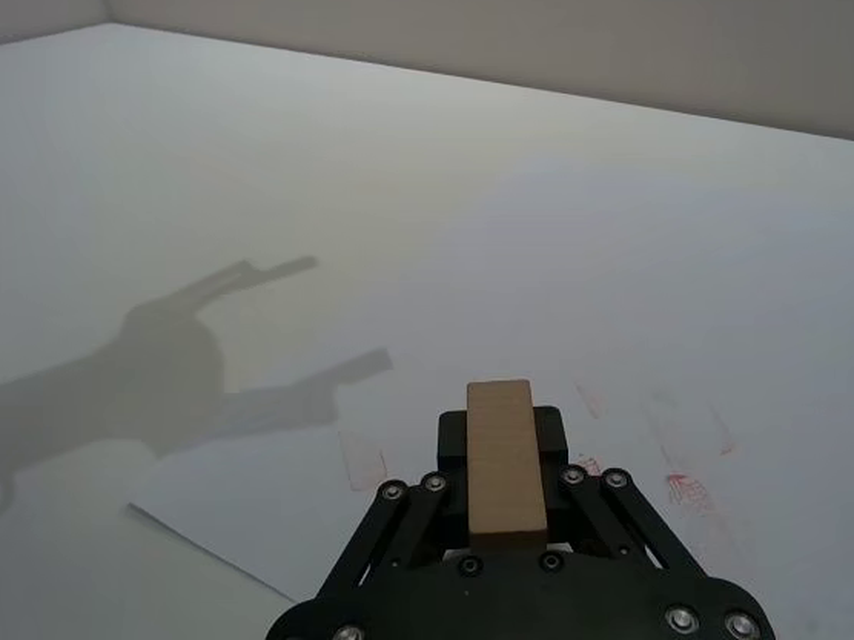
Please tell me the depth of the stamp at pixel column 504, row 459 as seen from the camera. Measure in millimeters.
146 millimeters
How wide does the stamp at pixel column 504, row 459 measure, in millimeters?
17 millimeters
